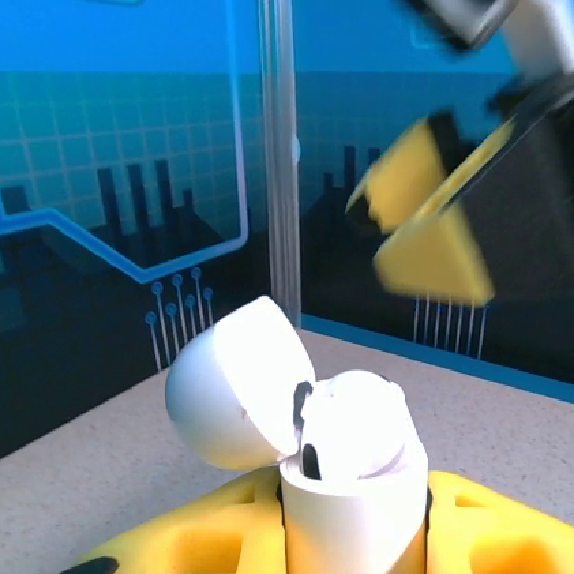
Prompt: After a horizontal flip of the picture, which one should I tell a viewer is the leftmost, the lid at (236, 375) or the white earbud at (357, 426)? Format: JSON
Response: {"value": "the white earbud"}

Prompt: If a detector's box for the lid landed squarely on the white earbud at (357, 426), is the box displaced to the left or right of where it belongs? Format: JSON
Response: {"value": "right"}

